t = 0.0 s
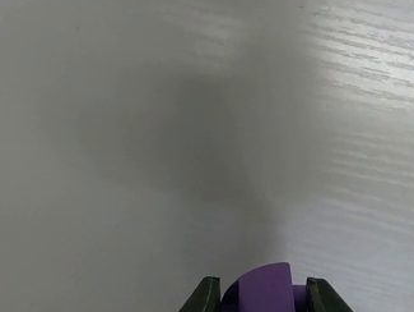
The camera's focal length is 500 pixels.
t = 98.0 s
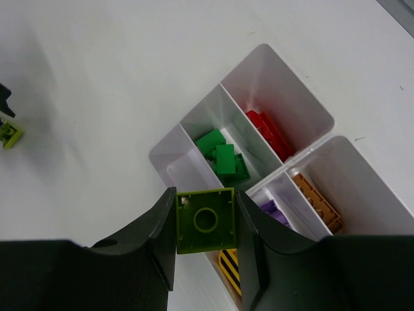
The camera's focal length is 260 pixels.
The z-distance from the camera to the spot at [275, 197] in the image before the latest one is 173mm.
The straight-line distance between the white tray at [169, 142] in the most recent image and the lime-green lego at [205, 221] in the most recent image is 152mm.
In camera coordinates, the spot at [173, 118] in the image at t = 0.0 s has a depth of 170mm.
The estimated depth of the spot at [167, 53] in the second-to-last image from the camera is 164mm.
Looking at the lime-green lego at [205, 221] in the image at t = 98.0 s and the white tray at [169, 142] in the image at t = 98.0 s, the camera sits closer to the lime-green lego.
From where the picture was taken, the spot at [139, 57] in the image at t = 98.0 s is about 374mm away.
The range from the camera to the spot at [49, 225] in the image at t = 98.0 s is 326mm.
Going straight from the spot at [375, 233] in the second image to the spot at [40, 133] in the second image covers 426mm.
